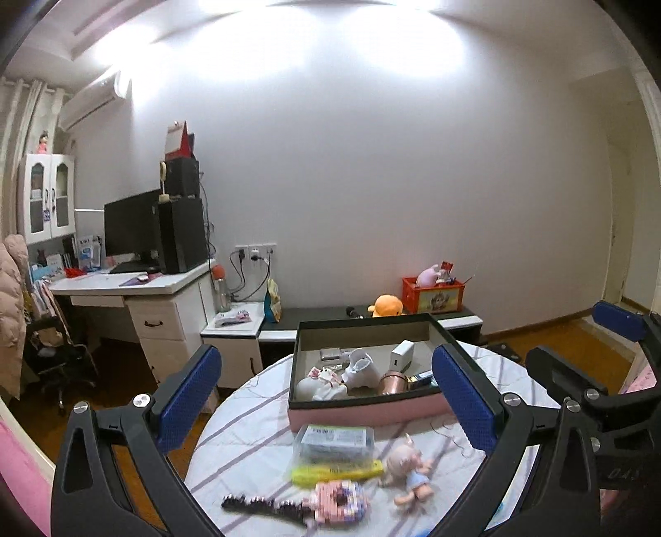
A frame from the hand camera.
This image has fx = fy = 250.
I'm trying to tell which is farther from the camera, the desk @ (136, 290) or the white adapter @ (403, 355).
the desk
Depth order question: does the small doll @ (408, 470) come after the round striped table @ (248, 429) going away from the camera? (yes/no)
no
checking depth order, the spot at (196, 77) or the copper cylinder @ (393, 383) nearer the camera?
the copper cylinder @ (393, 383)
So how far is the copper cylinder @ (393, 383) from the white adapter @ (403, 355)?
~8.5 centimeters
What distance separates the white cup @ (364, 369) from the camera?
~35.2 centimeters
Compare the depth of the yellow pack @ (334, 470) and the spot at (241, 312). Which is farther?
the spot at (241, 312)
